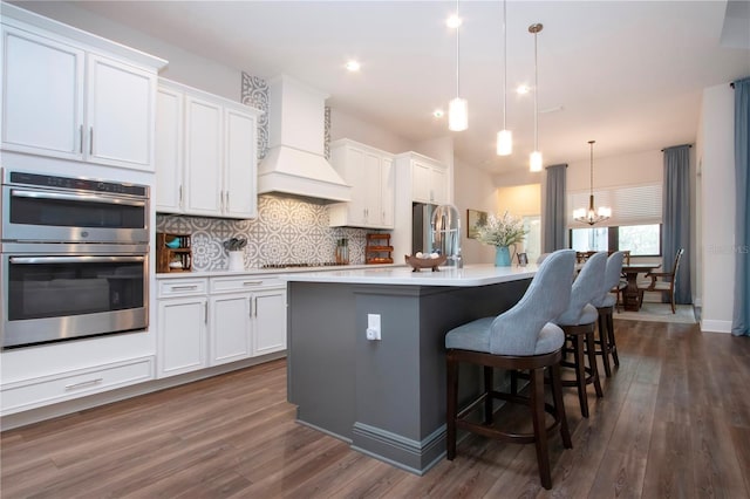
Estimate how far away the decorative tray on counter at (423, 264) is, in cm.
241.4
